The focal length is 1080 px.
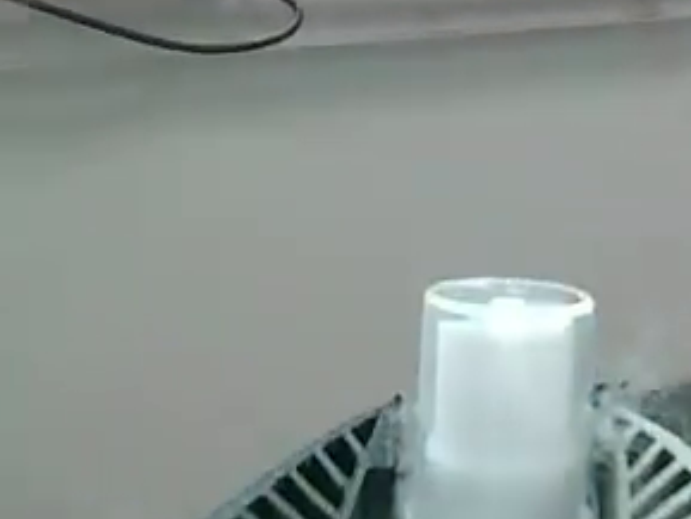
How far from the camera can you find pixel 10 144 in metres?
0.421

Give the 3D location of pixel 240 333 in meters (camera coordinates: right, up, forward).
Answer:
(-0.048, -0.034, 0.498)

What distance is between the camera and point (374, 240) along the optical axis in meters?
0.511

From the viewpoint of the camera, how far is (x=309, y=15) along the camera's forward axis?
429mm

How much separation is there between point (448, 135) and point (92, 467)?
0.723ft

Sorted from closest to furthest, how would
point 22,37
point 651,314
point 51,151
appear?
1. point 22,37
2. point 51,151
3. point 651,314

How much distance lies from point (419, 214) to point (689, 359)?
0.769 ft

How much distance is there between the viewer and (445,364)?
0.121 meters

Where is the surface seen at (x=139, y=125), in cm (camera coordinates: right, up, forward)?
(-8.1, 5.3, 44.0)

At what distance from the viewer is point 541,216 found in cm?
54.9

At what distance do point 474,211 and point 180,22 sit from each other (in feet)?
0.647

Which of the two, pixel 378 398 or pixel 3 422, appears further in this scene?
pixel 378 398

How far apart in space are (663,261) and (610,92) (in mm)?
120

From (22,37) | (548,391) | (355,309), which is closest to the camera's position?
(548,391)

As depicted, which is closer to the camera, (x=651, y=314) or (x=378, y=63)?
(x=378, y=63)

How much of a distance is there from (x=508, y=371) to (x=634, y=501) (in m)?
0.019

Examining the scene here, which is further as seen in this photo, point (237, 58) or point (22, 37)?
point (237, 58)

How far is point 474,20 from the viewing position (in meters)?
0.461

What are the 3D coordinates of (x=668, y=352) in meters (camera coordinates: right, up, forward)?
(0.194, -0.056, 0.636)

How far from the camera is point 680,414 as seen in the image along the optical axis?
63.1 cm

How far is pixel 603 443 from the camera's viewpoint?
0.405 feet

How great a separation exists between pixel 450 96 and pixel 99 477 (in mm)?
234

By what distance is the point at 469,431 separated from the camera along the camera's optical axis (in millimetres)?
120
